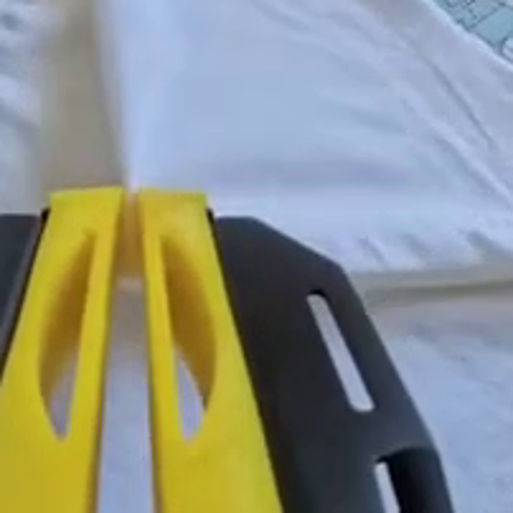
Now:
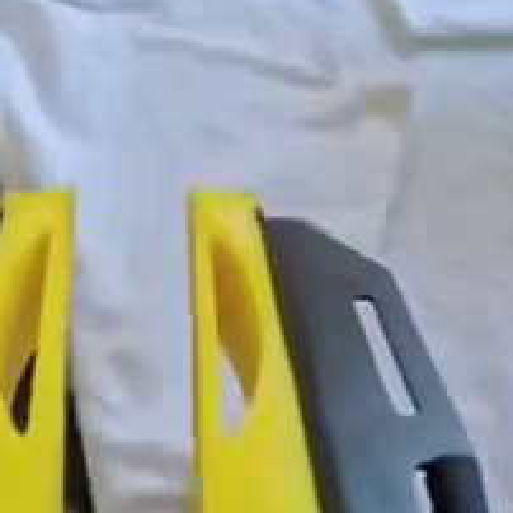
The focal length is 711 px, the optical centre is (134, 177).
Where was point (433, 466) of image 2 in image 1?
on the gripper
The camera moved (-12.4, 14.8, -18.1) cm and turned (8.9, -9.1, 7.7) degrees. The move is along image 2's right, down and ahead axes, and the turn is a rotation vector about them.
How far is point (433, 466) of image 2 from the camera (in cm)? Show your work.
Match in image 1: it moves with the camera, so can't triangulate
Depth ≈ 7.4 cm
